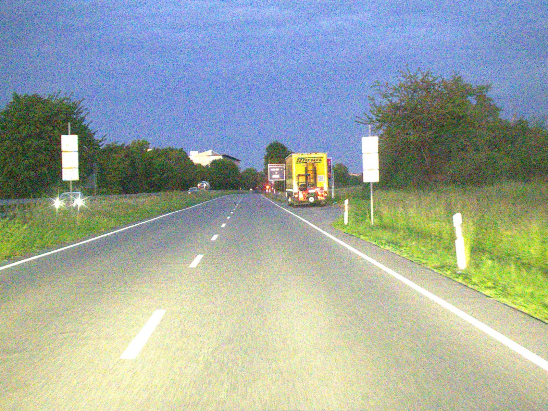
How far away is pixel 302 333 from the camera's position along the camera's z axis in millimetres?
12487

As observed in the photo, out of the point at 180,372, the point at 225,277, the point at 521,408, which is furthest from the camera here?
the point at 225,277

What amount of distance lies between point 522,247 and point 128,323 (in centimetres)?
1293

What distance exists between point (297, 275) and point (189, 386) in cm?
1119

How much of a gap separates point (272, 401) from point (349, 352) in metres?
2.50

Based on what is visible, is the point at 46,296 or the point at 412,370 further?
the point at 46,296

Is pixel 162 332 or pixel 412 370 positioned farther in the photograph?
pixel 162 332

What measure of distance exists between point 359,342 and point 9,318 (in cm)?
457

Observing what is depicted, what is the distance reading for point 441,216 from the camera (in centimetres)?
3870

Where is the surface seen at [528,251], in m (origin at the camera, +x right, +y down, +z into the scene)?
(5.02, 0.90, 23.02)

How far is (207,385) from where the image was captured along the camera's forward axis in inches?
361

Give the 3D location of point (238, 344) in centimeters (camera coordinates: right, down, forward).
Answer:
(-35, 136, 1157)

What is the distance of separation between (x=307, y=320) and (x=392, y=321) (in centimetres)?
99

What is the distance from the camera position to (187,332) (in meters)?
12.6

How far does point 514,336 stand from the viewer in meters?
12.0

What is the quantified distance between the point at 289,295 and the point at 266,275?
3709 mm

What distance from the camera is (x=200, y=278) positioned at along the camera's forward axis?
19.7 metres

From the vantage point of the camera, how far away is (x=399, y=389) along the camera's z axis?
29.5ft

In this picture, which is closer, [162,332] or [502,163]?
[162,332]

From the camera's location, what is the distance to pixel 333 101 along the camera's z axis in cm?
4418

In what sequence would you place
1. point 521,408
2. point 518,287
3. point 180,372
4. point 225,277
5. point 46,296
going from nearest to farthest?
point 521,408, point 180,372, point 46,296, point 518,287, point 225,277

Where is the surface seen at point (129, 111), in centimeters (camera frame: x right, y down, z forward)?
(-544, -351, 4426)

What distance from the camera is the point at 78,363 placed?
33.9 feet
